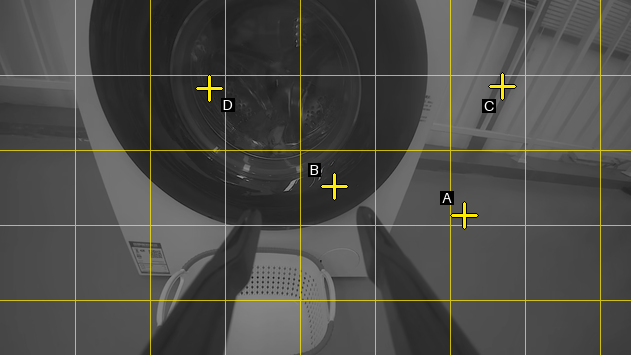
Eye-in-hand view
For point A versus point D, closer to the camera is point D.
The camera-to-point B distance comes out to 43.0 centimeters.
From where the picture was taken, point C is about 129.7 centimeters away.
